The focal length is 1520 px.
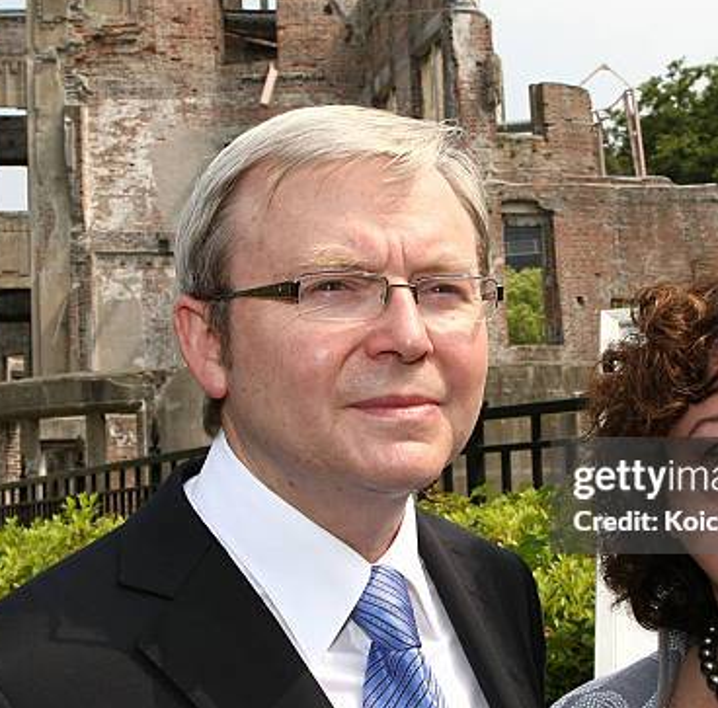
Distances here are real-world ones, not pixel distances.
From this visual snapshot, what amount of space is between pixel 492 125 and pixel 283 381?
2484cm

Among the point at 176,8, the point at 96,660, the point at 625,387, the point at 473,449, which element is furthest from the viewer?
the point at 176,8

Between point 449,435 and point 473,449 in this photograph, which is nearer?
point 449,435

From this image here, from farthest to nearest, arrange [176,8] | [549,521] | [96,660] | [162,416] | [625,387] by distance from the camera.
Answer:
[176,8], [162,416], [549,521], [625,387], [96,660]

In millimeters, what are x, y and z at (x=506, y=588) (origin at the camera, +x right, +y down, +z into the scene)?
(282, 448, 2909)

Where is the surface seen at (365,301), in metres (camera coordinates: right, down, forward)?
(0.01, -0.08, 2.37)

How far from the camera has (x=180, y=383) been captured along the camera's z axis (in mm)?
18926

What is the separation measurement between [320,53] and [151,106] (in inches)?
152

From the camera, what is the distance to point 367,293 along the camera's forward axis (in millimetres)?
2378

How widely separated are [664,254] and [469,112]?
4449 mm

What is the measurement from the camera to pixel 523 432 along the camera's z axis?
13.6 meters

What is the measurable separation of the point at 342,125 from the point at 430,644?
0.88 meters

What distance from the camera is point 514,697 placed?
8.41 feet

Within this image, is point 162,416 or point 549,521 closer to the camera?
point 549,521

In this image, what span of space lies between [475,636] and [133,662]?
0.67m

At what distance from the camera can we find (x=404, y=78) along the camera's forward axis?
29.7 m

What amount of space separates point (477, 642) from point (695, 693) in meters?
0.45

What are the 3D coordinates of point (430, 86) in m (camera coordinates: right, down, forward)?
(1.36, -5.13, 28.91)

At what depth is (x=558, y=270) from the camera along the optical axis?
26.7m

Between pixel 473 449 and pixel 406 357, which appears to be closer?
pixel 406 357

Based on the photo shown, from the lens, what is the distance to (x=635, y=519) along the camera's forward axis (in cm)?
288

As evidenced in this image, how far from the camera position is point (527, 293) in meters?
39.5

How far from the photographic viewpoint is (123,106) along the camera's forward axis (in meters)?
32.8
